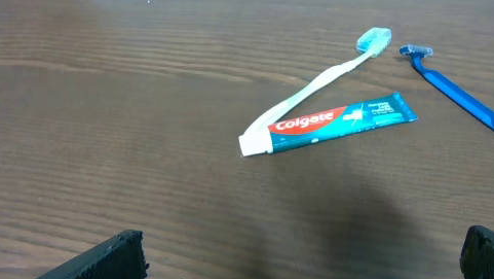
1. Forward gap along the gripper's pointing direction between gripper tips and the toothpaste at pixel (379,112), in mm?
about 182 millimeters
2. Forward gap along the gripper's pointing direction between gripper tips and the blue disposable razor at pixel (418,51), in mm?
about 253 millimeters
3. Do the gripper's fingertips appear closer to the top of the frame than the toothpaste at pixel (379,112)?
no
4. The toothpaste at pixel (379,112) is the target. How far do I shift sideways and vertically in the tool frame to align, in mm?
right by 69 millimeters / down by 38 millimeters
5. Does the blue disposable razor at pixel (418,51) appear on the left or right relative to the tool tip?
right
